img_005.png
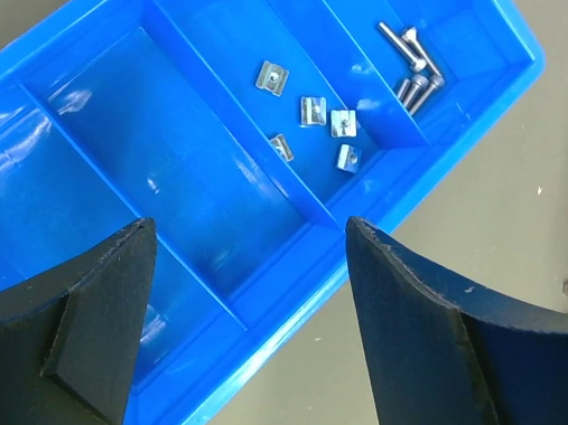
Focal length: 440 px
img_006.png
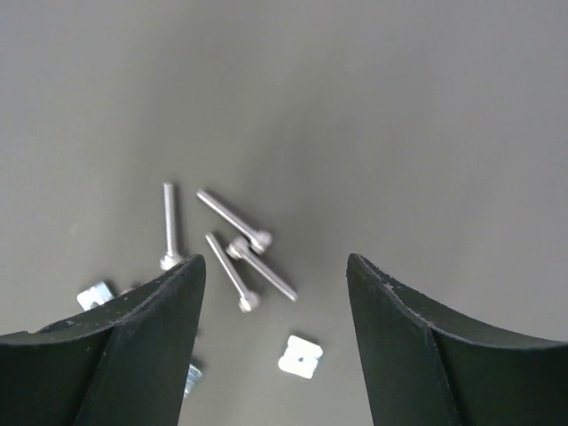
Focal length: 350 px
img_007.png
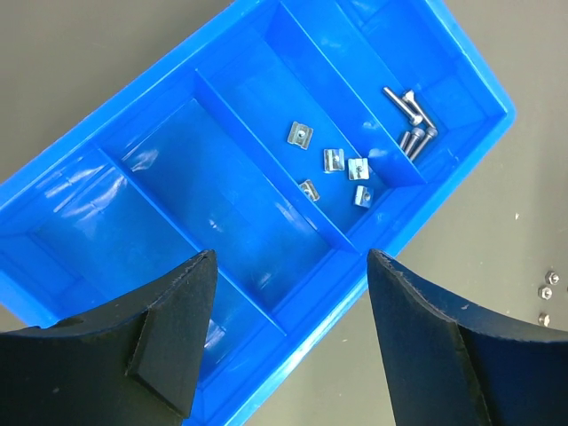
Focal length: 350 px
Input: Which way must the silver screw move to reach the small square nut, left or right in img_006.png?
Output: Left.
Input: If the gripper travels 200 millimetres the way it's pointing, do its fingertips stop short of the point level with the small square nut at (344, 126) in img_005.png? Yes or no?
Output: No.
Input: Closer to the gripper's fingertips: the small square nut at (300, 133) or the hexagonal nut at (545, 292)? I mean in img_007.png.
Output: The small square nut.
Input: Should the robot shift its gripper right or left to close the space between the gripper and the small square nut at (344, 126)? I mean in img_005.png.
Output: Right.
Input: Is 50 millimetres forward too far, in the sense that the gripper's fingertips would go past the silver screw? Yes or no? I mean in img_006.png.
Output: Yes.
